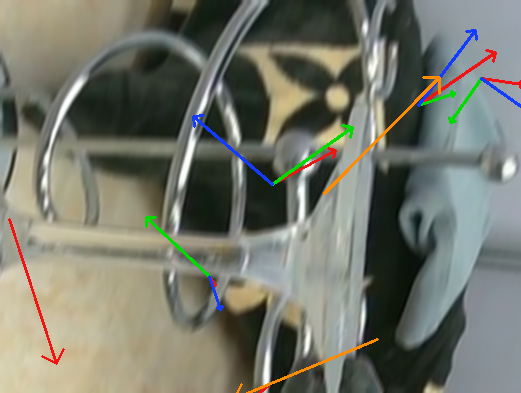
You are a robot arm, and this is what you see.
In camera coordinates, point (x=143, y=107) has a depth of forty-seven centimetres.
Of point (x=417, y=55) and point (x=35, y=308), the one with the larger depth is point (x=417, y=55).
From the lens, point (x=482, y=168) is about twenty-five centimetres away.
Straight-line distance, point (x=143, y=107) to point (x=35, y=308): fifteen centimetres.
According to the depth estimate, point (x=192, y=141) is twenty-three centimetres from the camera.
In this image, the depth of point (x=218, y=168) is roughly fifty centimetres.
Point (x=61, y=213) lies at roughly fifty-two centimetres from the camera.
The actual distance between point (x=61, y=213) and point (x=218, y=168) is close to eleven centimetres.
